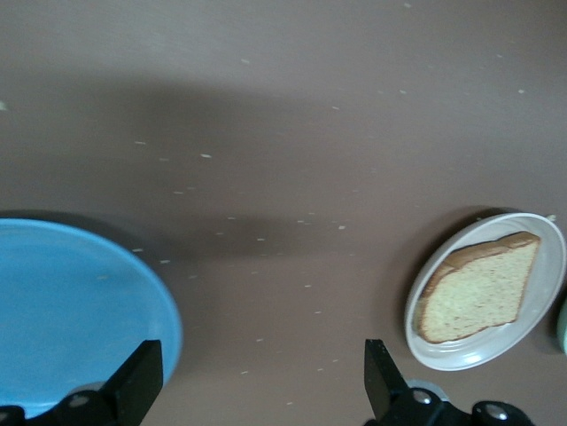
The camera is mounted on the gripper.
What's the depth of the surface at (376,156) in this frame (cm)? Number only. 28.5
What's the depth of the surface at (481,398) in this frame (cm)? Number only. 48.1
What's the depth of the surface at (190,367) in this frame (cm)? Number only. 31.8
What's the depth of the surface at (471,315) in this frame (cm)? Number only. 36.8
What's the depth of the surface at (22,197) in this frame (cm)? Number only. 22.4
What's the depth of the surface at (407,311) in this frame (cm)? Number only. 33.4
